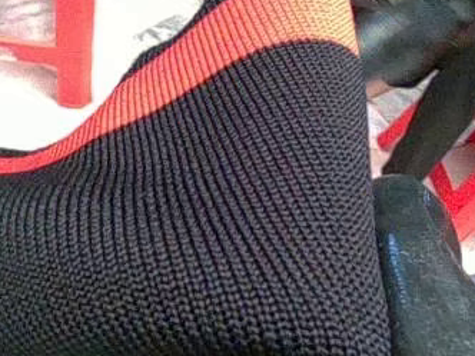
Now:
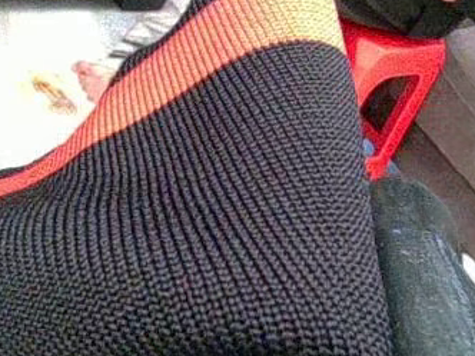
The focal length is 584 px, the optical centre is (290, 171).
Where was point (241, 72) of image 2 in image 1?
moved
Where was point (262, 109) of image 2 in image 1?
moved
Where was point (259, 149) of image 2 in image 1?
moved
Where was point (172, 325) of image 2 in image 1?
on the gripper
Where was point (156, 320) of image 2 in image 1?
on the gripper
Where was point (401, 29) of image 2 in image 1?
out of view
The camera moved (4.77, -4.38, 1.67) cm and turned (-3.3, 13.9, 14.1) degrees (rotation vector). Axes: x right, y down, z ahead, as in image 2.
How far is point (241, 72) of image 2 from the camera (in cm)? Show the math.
Match in image 1: it moved, so can't triangulate
Depth: about 7.3 cm
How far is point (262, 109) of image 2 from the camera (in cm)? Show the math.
Match in image 1: it moved, so can't triangulate
Depth: about 6.9 cm
